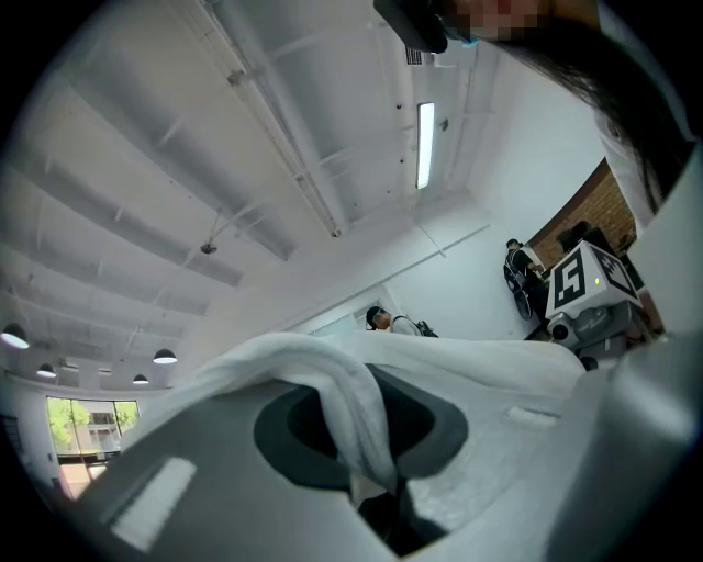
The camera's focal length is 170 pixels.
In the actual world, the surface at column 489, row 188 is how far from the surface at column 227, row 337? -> Approximately 6.24 m.
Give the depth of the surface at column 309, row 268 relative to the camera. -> Approximately 3.20 m.
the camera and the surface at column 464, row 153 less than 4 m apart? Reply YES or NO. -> YES.
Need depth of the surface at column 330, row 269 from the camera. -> Approximately 3.10 m.
